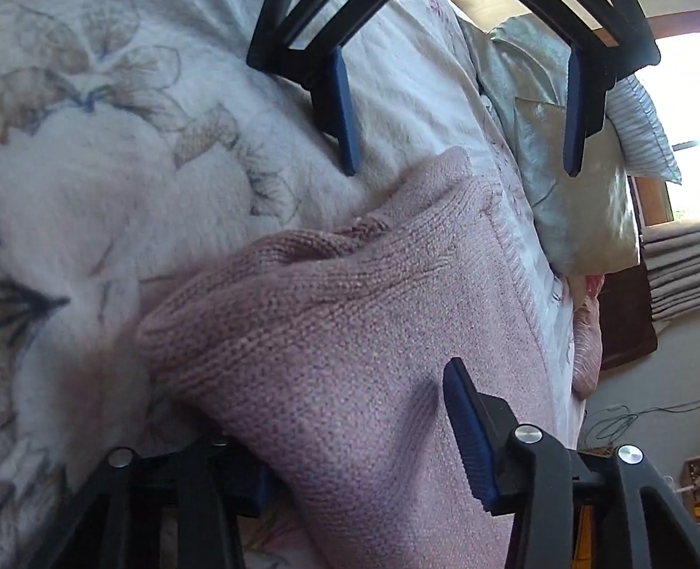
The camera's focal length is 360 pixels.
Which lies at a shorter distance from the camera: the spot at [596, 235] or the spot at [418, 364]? spot at [418, 364]
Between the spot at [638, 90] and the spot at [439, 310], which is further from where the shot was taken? spot at [638, 90]
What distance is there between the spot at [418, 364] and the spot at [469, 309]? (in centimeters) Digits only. 5.1
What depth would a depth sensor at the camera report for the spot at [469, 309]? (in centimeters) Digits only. 15.0
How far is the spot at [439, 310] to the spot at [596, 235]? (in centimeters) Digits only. 79.4
